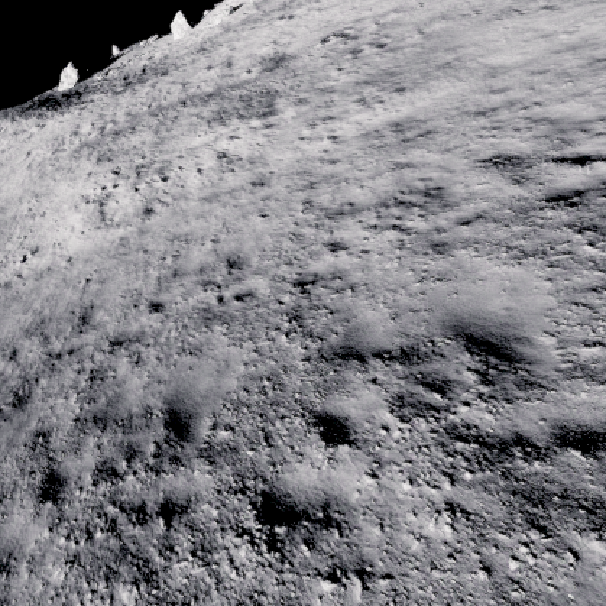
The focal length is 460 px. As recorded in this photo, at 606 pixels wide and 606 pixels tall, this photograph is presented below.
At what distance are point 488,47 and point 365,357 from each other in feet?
36.8

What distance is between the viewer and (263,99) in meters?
18.7

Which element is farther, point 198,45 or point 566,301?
point 198,45

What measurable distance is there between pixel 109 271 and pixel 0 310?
4262 millimetres

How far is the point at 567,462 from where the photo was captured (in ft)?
13.2

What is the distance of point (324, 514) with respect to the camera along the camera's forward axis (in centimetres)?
454

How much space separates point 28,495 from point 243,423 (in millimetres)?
3373

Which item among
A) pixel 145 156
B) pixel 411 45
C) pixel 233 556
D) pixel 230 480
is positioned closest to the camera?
pixel 233 556

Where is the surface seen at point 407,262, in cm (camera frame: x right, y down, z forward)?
(158, -66, 723)

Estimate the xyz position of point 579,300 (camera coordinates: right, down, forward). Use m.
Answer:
(2.98, -0.07, 5.28)

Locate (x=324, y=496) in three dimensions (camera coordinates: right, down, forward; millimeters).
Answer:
(185, 1834, 4682)

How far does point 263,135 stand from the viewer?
15649 mm

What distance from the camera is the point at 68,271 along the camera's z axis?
14085 millimetres

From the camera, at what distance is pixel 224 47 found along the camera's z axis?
104 feet

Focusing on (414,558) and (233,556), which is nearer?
(414,558)

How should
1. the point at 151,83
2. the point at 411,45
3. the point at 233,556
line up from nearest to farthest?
the point at 233,556 → the point at 411,45 → the point at 151,83

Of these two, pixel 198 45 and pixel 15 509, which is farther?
pixel 198 45

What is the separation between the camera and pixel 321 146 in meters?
12.9

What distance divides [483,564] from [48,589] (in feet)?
14.6

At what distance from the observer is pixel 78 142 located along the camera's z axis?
96.8 ft

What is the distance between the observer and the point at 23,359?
10.5 m

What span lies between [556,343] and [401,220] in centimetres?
390

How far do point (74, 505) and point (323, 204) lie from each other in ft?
23.4
